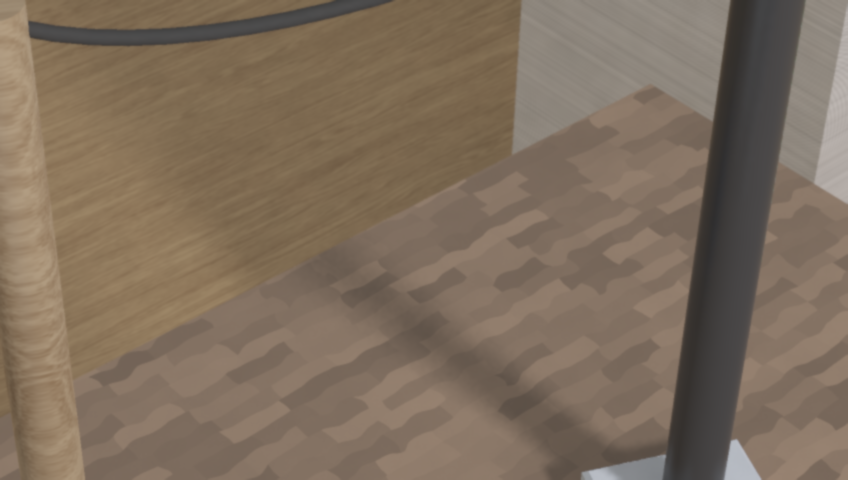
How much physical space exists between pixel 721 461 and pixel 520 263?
18.9 centimetres

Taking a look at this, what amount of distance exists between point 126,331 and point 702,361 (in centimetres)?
160.6

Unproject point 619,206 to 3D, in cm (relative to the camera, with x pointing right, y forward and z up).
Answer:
(9.2, 91.9, 1.6)

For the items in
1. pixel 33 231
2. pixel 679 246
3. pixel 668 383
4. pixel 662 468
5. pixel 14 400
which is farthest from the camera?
pixel 679 246

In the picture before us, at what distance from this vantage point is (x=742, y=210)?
2.118 feet

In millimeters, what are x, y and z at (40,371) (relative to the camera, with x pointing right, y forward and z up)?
(-118, 598, -40)

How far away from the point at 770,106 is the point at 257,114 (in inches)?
78.13

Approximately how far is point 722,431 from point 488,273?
0.633 ft

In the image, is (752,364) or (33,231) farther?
(752,364)

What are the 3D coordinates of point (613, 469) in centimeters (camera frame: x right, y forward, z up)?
(7.4, 76.4, -9.0)

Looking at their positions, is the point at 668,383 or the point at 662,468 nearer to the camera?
the point at 662,468

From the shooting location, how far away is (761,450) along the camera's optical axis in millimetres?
795

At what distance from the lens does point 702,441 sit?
0.71 metres

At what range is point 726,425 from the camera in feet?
2.33

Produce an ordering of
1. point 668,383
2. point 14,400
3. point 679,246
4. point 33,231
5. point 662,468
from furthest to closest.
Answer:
1. point 679,246
2. point 668,383
3. point 662,468
4. point 14,400
5. point 33,231

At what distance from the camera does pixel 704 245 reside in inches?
26.07

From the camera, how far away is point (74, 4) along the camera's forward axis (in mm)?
2772

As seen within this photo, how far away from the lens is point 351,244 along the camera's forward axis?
2.929 feet

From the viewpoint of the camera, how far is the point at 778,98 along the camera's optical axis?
61.9cm

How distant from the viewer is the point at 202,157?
249.6 centimetres

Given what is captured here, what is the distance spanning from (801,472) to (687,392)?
10.8cm

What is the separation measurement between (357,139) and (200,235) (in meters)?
0.28

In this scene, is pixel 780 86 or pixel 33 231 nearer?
pixel 33 231
